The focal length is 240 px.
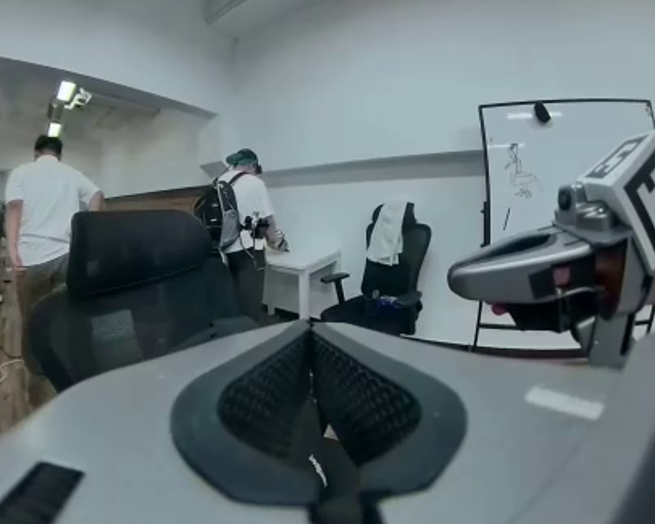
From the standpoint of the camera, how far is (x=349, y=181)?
6.215 feet

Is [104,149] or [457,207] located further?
[104,149]

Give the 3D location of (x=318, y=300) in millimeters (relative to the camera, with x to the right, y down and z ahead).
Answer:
(-80, 363, 2309)

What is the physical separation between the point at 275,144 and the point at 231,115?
71.1cm

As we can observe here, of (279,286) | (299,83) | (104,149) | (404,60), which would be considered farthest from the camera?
(104,149)

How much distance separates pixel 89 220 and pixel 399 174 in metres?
1.79

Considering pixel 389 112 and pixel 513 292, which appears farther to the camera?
pixel 389 112

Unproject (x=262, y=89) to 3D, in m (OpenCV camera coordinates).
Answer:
(-0.619, -1.652, 1.903)

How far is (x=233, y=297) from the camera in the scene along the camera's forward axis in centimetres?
70.1

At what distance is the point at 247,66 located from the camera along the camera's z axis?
191.0 centimetres

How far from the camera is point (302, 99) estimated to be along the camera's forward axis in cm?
176.1

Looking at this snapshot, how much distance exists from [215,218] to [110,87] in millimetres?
1500

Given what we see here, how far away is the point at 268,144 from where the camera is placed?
2010 mm

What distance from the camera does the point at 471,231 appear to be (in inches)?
62.40

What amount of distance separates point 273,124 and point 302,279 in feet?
4.69

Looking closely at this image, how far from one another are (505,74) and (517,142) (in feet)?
1.70

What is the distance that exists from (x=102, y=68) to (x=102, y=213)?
1.84 meters

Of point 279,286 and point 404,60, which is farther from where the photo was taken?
point 279,286

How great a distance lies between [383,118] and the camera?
154.7 centimetres

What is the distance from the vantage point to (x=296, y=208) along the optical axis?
7.169 feet

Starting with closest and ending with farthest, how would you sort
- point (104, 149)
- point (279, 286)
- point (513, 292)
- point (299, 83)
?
point (513, 292), point (299, 83), point (279, 286), point (104, 149)

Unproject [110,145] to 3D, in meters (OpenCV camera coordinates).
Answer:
(-4.880, -2.358, 3.785)

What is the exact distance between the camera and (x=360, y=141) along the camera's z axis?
1660 millimetres
